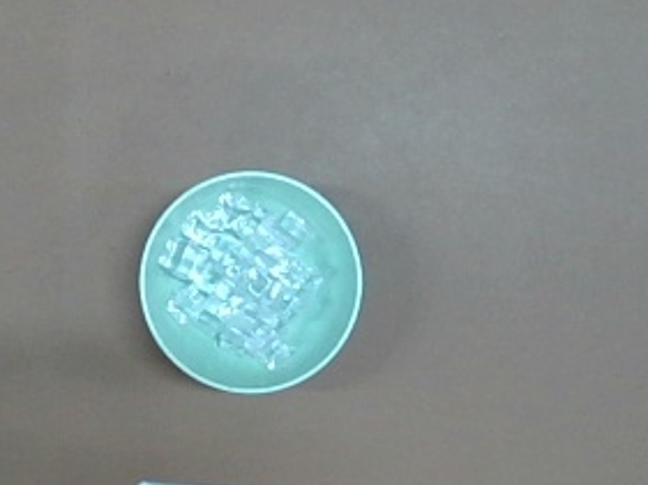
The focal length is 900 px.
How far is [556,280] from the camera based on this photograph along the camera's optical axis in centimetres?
60.5

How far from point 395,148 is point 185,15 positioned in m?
0.16

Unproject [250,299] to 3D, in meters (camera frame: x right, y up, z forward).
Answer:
(-0.048, -0.036, 0.564)

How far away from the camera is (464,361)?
60.2 cm

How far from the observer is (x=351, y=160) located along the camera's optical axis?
0.59 m

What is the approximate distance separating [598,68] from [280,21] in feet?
0.68

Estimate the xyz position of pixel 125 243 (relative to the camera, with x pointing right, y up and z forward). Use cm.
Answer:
(-13.1, -0.1, 58.2)

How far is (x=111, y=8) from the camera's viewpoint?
0.58 meters

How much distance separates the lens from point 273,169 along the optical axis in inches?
23.15

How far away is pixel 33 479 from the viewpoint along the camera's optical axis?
58.2 cm

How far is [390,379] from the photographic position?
59.8 cm

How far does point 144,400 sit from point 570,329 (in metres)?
0.29

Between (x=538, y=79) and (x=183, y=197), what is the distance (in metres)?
0.24

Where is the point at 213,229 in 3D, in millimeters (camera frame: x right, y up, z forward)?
(-70, 7, 561)

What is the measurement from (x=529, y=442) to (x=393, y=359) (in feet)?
0.36

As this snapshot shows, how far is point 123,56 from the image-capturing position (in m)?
0.58

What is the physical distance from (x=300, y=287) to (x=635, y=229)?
0.23 meters

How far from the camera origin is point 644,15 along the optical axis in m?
0.60
